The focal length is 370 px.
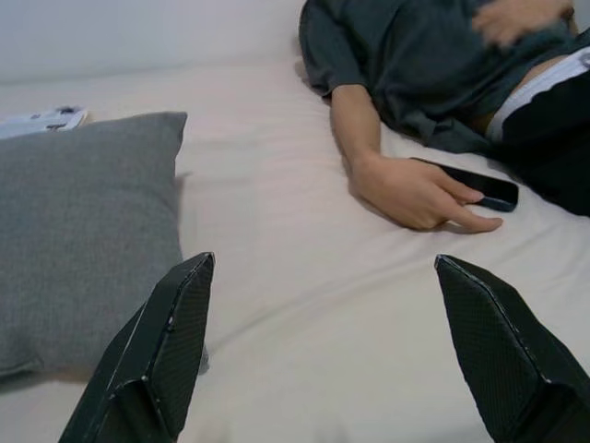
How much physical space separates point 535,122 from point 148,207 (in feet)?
1.617

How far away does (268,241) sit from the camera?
425mm

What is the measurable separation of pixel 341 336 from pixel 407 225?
0.572 feet

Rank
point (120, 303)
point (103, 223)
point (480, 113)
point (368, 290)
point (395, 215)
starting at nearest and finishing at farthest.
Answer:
point (120, 303), point (103, 223), point (368, 290), point (395, 215), point (480, 113)

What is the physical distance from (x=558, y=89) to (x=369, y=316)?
0.408m

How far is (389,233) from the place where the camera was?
43.9cm

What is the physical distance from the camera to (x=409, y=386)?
0.976 ft

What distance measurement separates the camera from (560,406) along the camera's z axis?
0.216 ft

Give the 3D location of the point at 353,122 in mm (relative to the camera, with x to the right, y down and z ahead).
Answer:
(84, -139, 556)

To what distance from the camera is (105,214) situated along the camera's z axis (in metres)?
0.307

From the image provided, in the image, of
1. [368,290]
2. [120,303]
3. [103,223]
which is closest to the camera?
[120,303]

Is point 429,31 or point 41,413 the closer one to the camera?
point 41,413

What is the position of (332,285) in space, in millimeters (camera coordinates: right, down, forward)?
(36, 69, 378)

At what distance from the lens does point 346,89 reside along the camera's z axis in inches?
25.39

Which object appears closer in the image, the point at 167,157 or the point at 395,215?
the point at 167,157

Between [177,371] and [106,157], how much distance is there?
319 millimetres

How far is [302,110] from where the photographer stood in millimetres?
681

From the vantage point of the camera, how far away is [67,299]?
0.268m

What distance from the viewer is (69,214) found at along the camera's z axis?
297 mm

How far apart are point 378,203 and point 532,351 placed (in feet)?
1.278

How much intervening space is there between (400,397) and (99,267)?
0.822 feet

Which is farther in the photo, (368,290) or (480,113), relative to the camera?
(480,113)

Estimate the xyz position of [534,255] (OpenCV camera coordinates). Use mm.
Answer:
(260, 42, 411)
